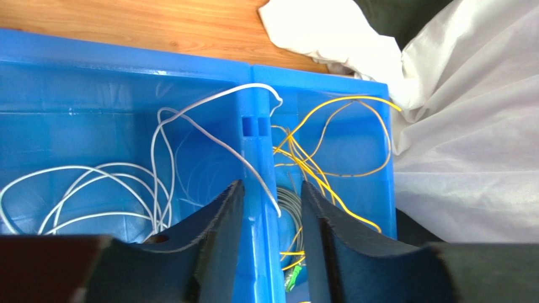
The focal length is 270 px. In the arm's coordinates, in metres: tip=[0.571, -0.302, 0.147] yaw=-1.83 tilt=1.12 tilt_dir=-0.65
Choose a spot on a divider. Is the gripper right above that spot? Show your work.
Divider: at (257, 145)
Where the gripper would land: (260, 188)
Error right in the image ≈ -0.001 m
Error up in the image ≈ 0.024 m
Image right, in the arm's axes = (cos(yaw), sin(yaw)) = (cos(-1.83), sin(-1.83)) = (-0.256, -0.967)
Image up, in the arm's axes = (-sin(yaw), cos(yaw)) = (0.967, -0.256)
Move = error right * image right + error up * image up = -0.001 * (-0.256, -0.967) + 0.024 * (0.967, -0.256) = (0.023, -0.005) m
Target = tip + move = (0.571, -0.302) + (0.023, -0.005) = (0.594, -0.307) m
Length of the move = sqrt(0.023^2 + (-0.005)^2) = 0.024 m
Lined up (within 0.02 m)? 0.024 >= 0.02, so no
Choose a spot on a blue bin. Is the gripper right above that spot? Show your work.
Blue bin: at (94, 70)
Where the gripper would land: (260, 188)
Error right in the image ≈ -0.084 m
Error up in the image ≈ 0.049 m
Image right, in the arm's axes = (cos(yaw), sin(yaw)) = (cos(-1.83), sin(-1.83)) = (-0.256, -0.967)
Image up, in the arm's axes = (-sin(yaw), cos(yaw)) = (0.967, -0.256)
Move = error right * image right + error up * image up = -0.084 * (-0.256, -0.967) + 0.049 * (0.967, -0.256) = (0.069, 0.069) m
Target = tip + move = (0.571, -0.302) + (0.069, 0.069) = (0.640, -0.233) m
Length of the move = sqrt(0.069^2 + 0.069^2) = 0.098 m
Lined up (within 0.02 m)? 0.098 >= 0.02, so no
